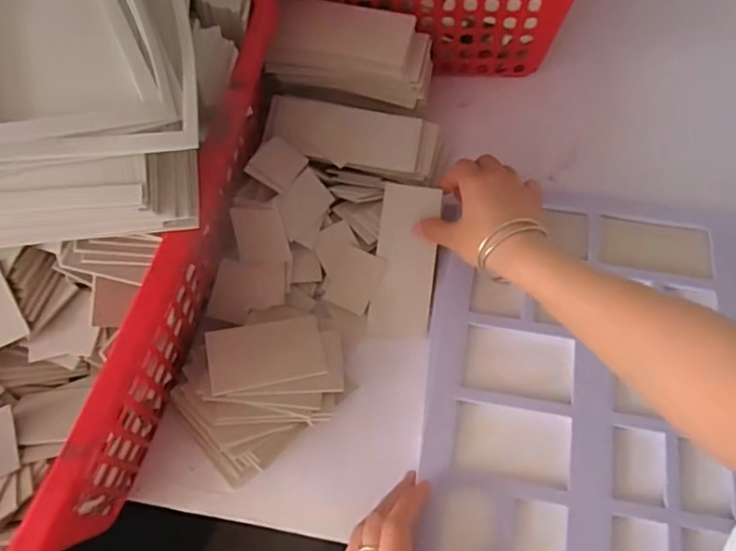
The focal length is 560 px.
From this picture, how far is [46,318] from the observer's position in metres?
0.398

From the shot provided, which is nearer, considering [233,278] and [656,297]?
[656,297]

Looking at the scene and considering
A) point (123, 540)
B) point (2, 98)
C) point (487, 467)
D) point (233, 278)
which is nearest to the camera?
point (2, 98)

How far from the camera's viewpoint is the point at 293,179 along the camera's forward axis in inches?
19.60

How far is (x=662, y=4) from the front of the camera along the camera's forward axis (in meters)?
0.756

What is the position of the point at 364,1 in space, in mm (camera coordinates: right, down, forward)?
(-3, -251, 508)

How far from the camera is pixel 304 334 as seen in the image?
0.475 m

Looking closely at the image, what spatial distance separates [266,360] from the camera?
45.6 centimetres

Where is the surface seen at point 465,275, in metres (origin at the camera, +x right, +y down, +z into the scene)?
(0.087, 0.000, 0.497)

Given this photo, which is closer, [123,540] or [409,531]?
[409,531]

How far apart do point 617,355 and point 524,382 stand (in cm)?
13.0

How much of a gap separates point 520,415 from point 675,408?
153 millimetres

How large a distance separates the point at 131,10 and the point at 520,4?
0.334 meters

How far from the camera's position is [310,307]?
0.507 meters

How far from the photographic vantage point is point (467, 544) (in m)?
0.416

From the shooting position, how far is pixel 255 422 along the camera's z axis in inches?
17.49

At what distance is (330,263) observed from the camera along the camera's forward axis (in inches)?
20.16

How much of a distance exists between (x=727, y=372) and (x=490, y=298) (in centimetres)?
21.8

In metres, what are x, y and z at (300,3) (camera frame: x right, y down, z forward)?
(-0.061, -0.249, 0.511)

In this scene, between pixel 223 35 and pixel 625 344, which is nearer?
pixel 625 344

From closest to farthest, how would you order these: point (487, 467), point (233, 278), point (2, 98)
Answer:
point (2, 98), point (487, 467), point (233, 278)

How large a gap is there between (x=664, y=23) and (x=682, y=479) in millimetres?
647

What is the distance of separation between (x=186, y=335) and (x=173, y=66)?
0.708 ft
